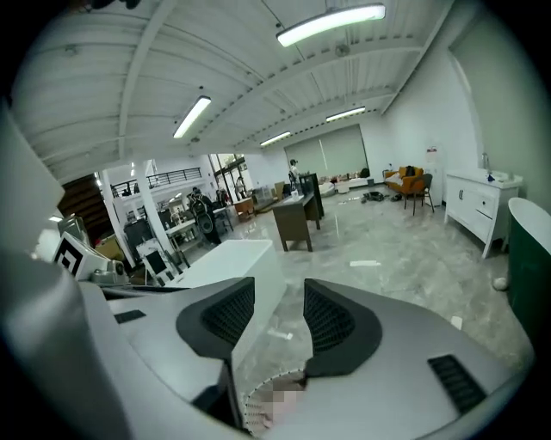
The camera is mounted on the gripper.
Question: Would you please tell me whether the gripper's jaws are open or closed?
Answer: The gripper's jaws are open, with a gap between them.

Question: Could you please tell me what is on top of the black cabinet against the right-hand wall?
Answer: That cabinet is actually white.

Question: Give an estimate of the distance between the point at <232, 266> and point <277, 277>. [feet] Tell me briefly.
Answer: Estimated: 1.5 feet.

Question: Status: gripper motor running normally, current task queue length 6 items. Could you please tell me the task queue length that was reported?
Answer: 6 items.

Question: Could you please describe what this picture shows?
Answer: A fisheye view past a gripper's two jaws shows a large, bright indoor room with a shiny floor, assorted furniture and equipment, and long ceiling lights.

